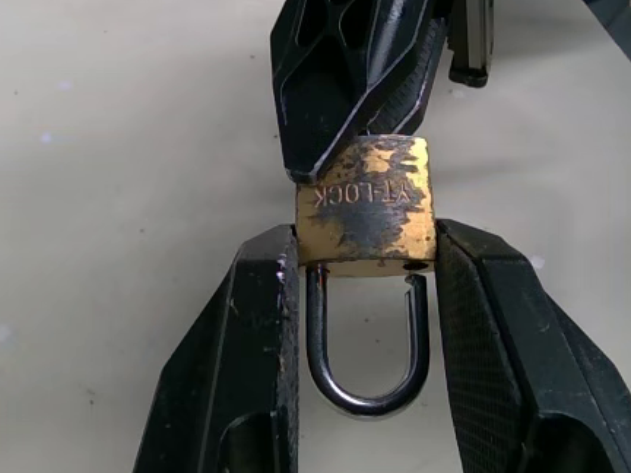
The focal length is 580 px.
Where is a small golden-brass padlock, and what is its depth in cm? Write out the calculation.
Position in the image: (364, 222)
Opposite edges: (297, 205), (433, 205)
Size in pixels = 433 - 297 = 136 px
Actual size ≈ 2.3 cm
Distance from the camera = focal length · actual size / size in pixels = 580 · 2.3 / 136 = 9.8 cm
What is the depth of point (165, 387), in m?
0.06
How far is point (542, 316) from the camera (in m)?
0.07
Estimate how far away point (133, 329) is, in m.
0.18
